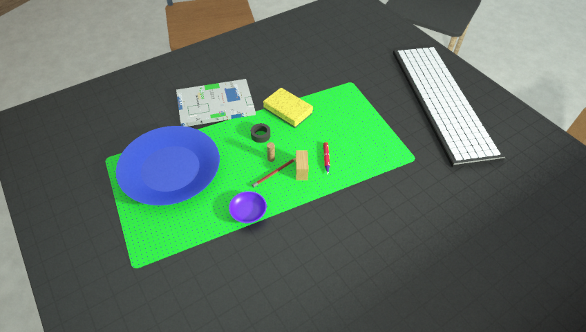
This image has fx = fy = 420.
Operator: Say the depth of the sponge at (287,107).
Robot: 105.4 centimeters, roughly.
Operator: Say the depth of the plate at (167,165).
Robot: 96.4 centimeters, roughly.
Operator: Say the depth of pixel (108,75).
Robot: 116.3 centimeters, roughly.
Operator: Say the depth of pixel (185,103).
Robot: 107.9 centimeters, roughly.
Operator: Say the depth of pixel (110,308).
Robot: 76.5 centimeters, roughly.
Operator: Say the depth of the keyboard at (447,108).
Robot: 108.1 centimeters, roughly.
